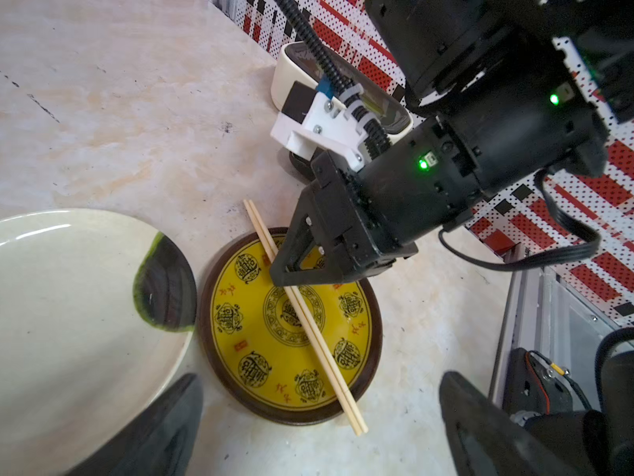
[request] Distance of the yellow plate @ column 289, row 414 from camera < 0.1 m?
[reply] No.
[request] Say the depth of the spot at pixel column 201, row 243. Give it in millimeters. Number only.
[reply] 235
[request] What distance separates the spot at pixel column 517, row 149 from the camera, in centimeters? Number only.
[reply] 13.0
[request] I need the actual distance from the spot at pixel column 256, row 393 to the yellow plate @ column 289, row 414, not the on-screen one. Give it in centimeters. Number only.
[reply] 2.6
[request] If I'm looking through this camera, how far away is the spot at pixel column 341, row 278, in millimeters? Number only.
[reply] 159
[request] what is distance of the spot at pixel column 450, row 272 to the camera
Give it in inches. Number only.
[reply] 13.3
